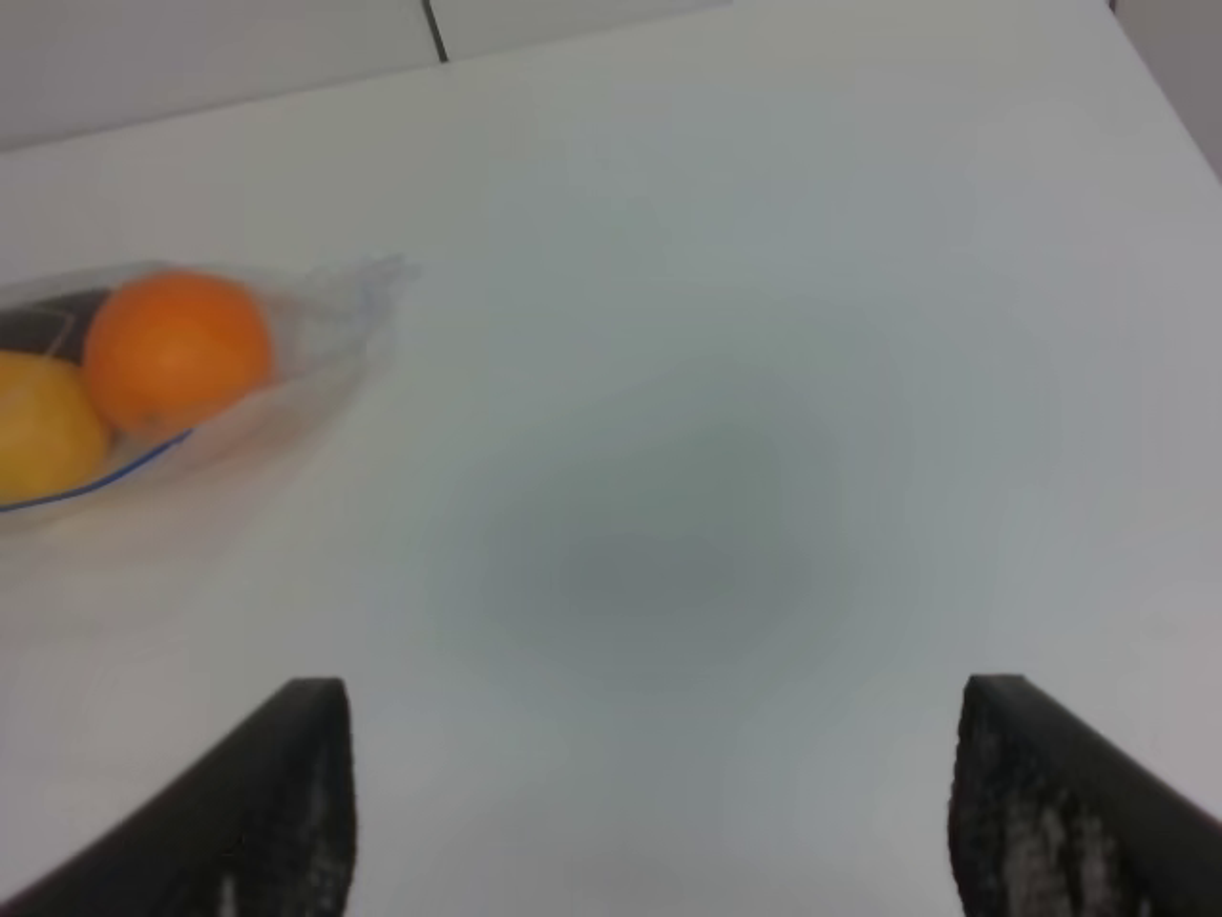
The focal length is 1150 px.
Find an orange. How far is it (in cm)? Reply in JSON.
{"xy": [180, 342], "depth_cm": 47.8}
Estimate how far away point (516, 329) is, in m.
0.533
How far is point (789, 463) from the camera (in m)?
0.453
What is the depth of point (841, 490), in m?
0.440
